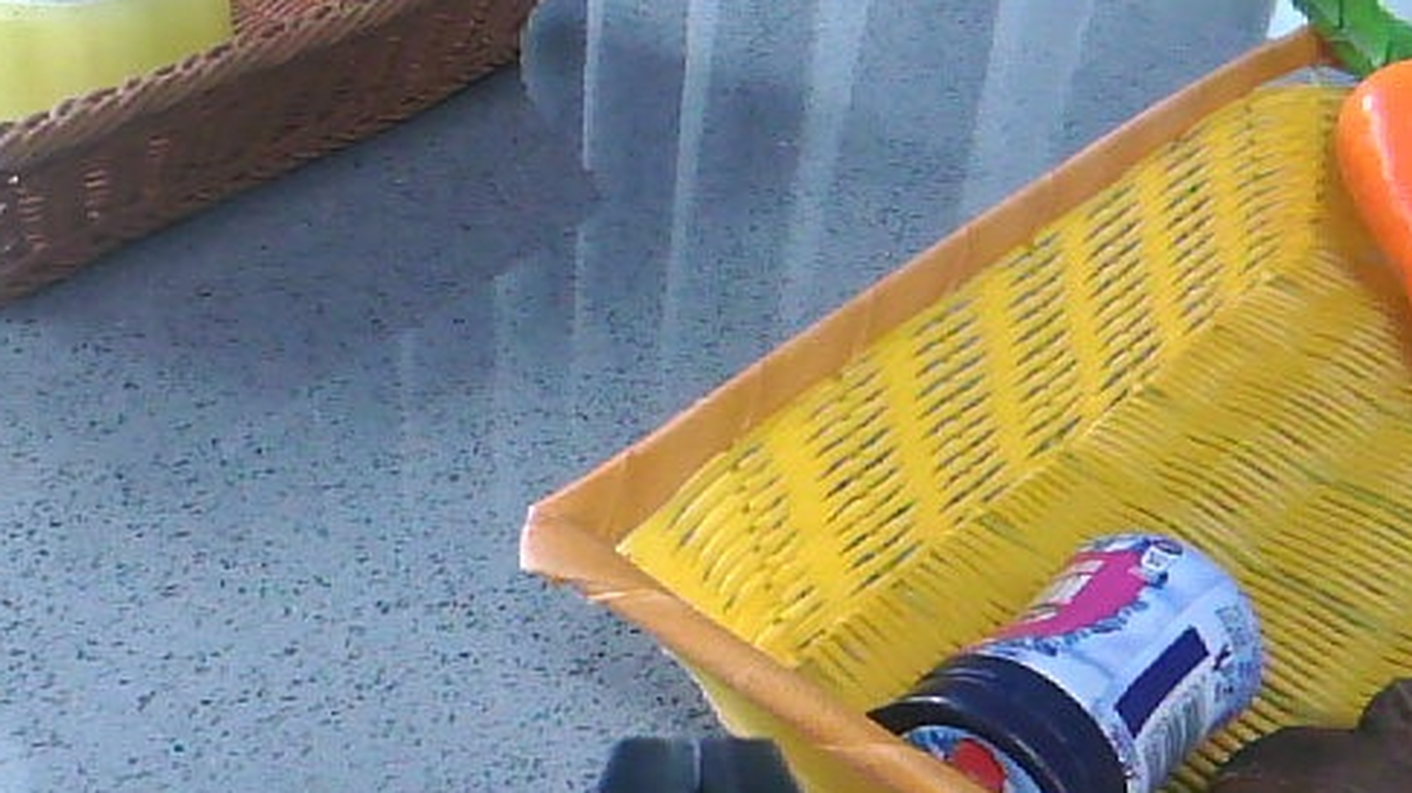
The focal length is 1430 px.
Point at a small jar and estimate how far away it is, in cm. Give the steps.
Position in the image: (1073, 710)
Endpoints: (1021, 619), (1177, 762)
Apparent span = √((1177 - 1021)² + (762 - 619)²) = 212 px
Real span ≈ 4.0 cm
Distance from the camera = focal length · real span / apparent span = 1430 · 4.0 / 212 = 27.0 cm
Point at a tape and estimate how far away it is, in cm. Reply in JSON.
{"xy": [10, 36], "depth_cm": 48.2}
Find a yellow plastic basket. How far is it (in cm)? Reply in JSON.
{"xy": [1163, 341], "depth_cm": 44.5}
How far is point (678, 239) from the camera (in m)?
0.515
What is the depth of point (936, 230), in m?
0.534
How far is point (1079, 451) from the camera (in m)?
0.411
